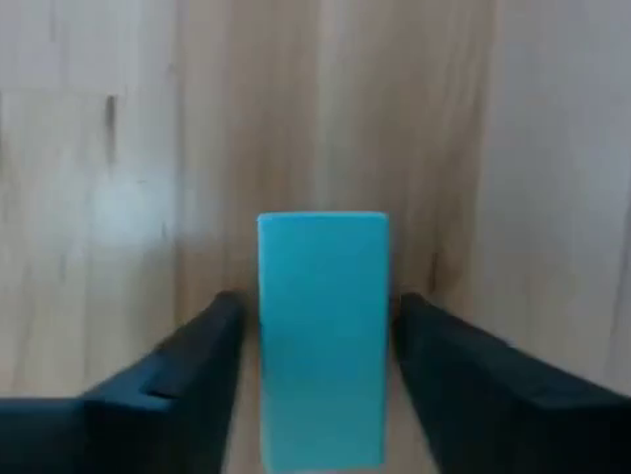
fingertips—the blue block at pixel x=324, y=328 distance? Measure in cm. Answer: roughly 1.7 centimetres
